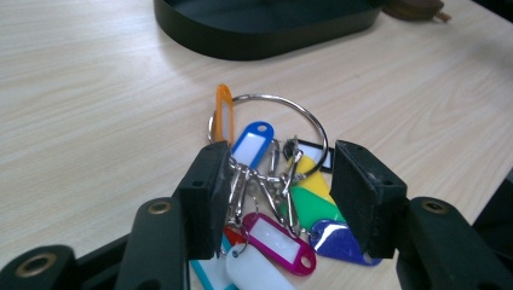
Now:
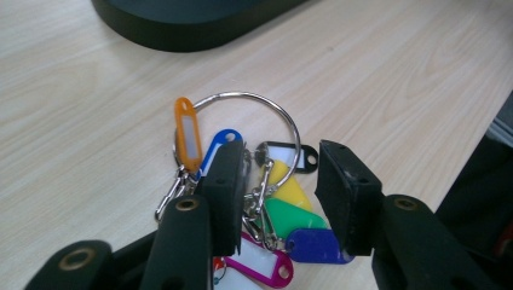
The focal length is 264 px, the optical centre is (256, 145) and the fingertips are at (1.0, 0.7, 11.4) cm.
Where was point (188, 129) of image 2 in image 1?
[225, 115]
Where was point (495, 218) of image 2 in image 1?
out of view
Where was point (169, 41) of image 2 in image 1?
[214, 47]
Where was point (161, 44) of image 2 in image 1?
[207, 49]
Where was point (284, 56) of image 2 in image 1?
[315, 75]
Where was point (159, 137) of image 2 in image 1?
[195, 120]
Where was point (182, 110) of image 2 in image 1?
[222, 95]
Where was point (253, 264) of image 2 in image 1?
[275, 246]
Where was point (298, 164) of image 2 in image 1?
[324, 162]
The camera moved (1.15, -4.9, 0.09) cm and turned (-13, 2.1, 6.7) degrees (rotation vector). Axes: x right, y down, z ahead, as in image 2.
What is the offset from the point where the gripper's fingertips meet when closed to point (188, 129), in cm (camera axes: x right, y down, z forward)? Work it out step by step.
Same point in image 1: (225, 115)
Lens distortion: small
With the camera's turn undone = (225, 115) rotated by (13, -2.1, -6.7) degrees = (206, 56)
Parallax in y = 56 − 129 = -73 px
Pixels from centre = 56 − 145 = -89 px
Depth = (focal length × move down − pixels from centre × move ahead) / parallax = (264 × (-4.9) − (-89) × 0.09) / (-73) = (-1293.6 − (-8.01)) / (-73) = -1285.59 / (-73) = 17.6 cm
Right of the camera = (x − centre x) × depth / focal length = (188 − 256) × 17.6 / 264 = -4.5 cm
Down from the camera = (y − centre y) × depth / focal length = (129 − 145) × 17.6 / 264 = -1.1 cm
From the fingertips = (right, down, depth) − fingertips = (-4.5, -1.1, 17.6) − (1.0, 0.7, 11.4) = (-5.5, -1.8, 6.2) cm
If I closed now, would that point be between the fingertips? no
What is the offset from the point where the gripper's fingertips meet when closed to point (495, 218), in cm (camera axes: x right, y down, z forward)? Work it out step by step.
Same point in image 1: out of view, so can't triangulate
Estimated depth ≈ 25.3 cm
Right of the camera ≈ 23.2 cm
Down from the camera ≈ 7.1 cm
From the fingertips = (right, down, depth) − fingertips = (23.2, 7.1, 25.3) − (1.0, 0.7, 11.4) = (22.2, 6.4, 13.9) cm
If I closed now, would that point be between the fingertips? no
